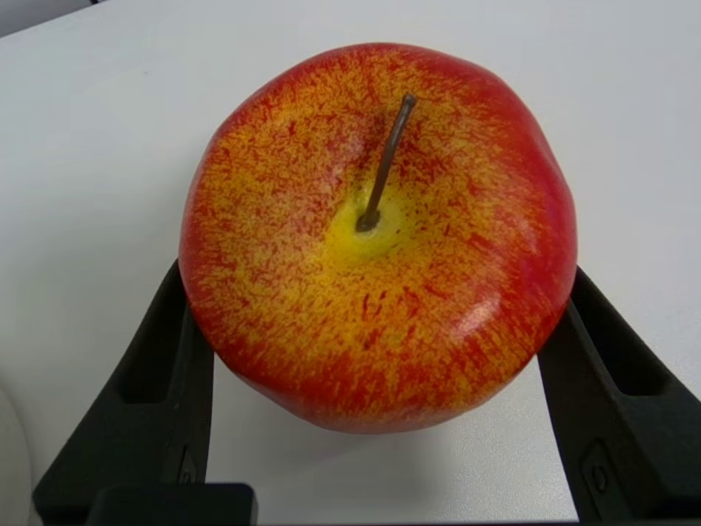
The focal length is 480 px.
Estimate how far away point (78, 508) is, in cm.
6.1
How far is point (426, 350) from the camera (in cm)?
7.1
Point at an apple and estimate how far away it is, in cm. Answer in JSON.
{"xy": [379, 308], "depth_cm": 7.3}
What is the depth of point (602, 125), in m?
0.175
